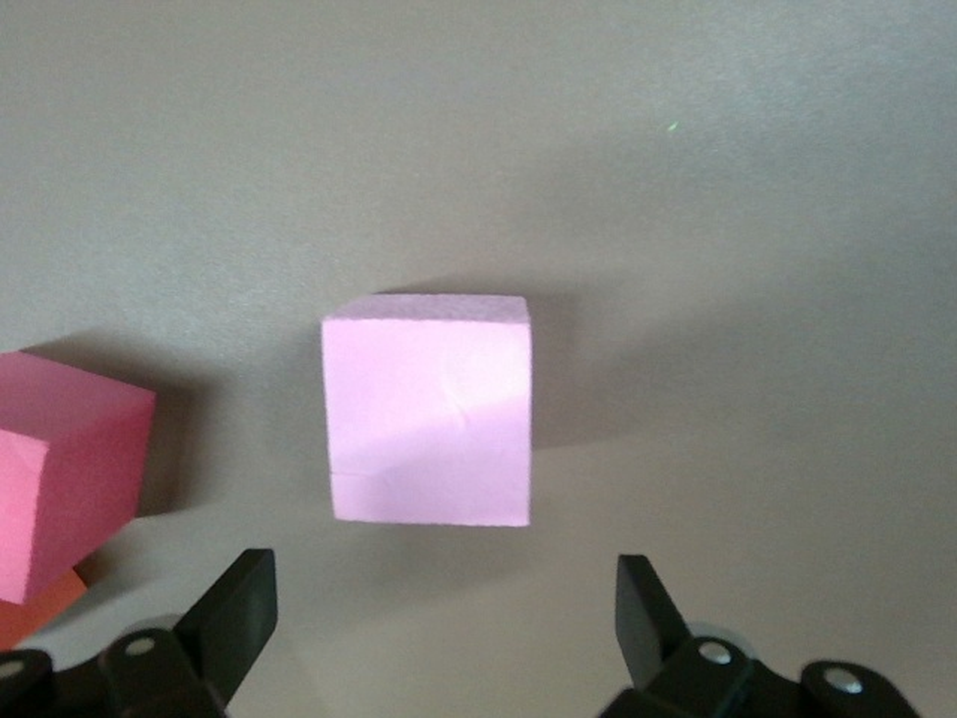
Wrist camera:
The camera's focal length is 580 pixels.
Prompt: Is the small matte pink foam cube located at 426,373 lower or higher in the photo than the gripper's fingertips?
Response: higher

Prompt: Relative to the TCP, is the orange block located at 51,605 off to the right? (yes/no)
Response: no

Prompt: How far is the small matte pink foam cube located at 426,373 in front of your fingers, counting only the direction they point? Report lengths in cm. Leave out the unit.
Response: 0.9

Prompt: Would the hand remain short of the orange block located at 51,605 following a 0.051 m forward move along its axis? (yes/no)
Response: yes

